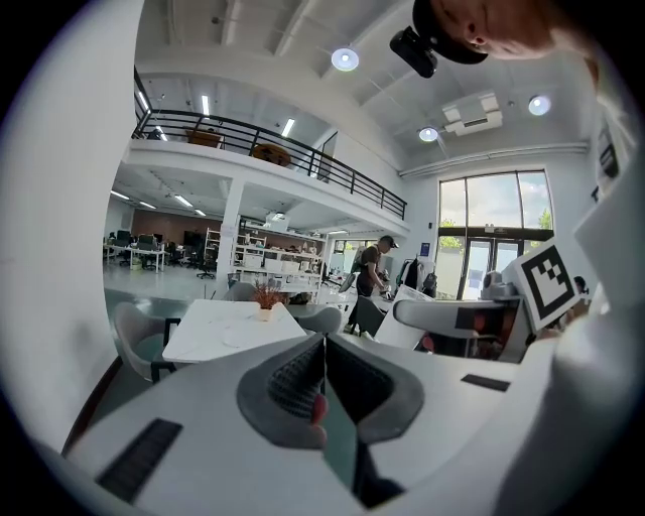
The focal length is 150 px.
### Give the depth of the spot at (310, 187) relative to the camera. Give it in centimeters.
313.5 cm

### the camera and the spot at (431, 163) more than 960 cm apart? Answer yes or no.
no

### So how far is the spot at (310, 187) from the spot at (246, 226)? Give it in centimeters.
157.4 cm

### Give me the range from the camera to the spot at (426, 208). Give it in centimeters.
459.5 cm

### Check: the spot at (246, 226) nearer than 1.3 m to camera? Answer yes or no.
no

